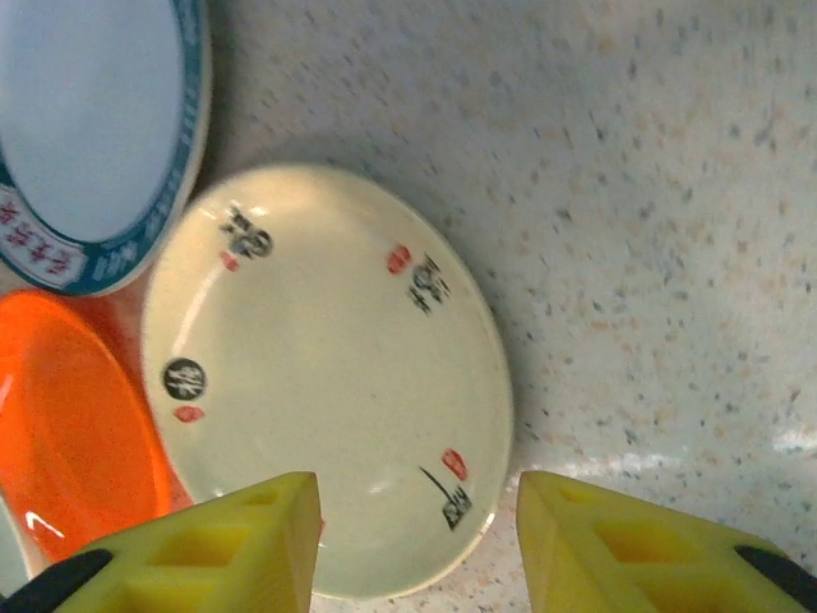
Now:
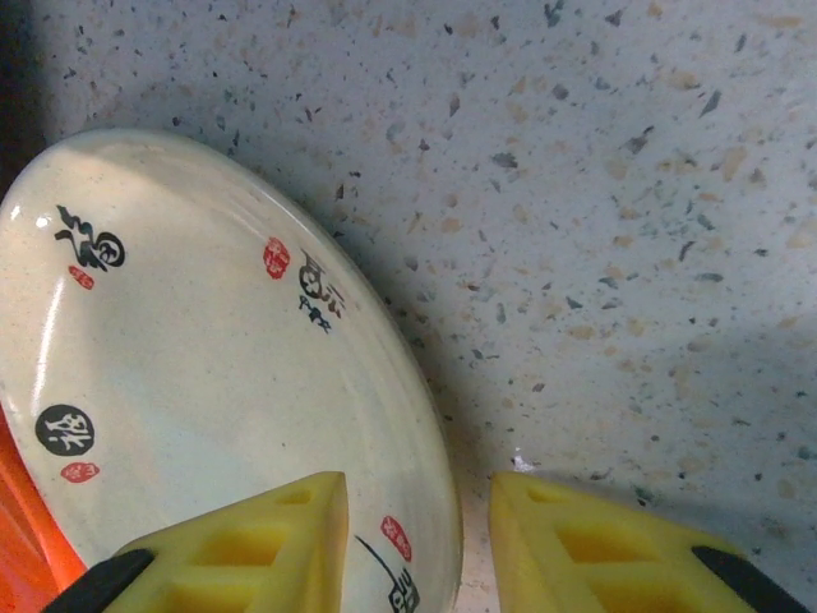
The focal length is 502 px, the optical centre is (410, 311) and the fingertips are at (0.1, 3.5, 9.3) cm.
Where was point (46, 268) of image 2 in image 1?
[205, 254]
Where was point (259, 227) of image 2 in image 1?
[391, 237]
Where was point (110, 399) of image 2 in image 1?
[227, 357]
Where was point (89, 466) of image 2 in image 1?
[197, 410]
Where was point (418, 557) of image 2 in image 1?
[472, 477]
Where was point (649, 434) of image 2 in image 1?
[637, 394]
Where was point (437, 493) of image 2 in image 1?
[496, 425]
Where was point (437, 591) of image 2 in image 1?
[485, 498]
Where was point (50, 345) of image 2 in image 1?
[192, 312]
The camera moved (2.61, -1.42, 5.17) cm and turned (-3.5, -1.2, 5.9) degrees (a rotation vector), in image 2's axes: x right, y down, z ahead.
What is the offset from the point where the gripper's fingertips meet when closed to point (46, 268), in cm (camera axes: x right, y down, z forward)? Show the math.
In image 1: (205, 254)
Lens distortion: small
Corrected for the turn = (205, 254) rotated by (3.5, 1.2, -5.9) degrees = (209, 244)
Shift in x = 209 - 46 = 163 px
Pixels from centre = 209 - 410 = -201 px
Depth = (focal length * move right - pixels from centre * move ahead) / shift = (502 * 2.61 - (-201) * 5.17) / 163 = (1310.22 - (-1039.17)) / 163 = 2349.39 / 163 = 14.4 cm
Right of the camera: about -10.6 cm
Down from the camera: about -1.2 cm
From the fingertips = (right, down, depth) - fingertips = (-10.6, -1.2, 14.4) - (0.1, 3.5, 9.3) = (-10.7, -4.7, 5.1) cm
If I closed now, would that point be between the fingertips? no
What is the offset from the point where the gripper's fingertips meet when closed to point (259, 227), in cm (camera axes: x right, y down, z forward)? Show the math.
In image 1: (391, 237)
Lens distortion: small
Corrected for the turn = (391, 237) rotated by (3.5, 1.2, -5.9) degrees = (392, 207)
Shift in x = 392 - 259 = 133 px
Pixels from centre = 392 - 410 = -18 px
Depth = (focal length * move right - pixels from centre * move ahead) / shift = (502 * 2.61 - (-18) * 5.17) / 133 = (1310.22 - (-93.06)) / 133 = 1403.28 / 133 = 10.6 cm
Right of the camera = (x - centre x) * depth / focal length = (259 - 410) * 10.6 / 502 = -3.2 cm
Down from the camera = (y - centre y) * depth / focal length = (227 - 311) * 10.6 / 502 = -1.8 cm
From the fingertips = (right, down, depth) - fingertips = (-3.2, -1.8, 10.6) - (0.1, 3.5, 9.3) = (-3.3, -5.3, 1.3) cm
If I closed now, would that point be between the fingertips? no
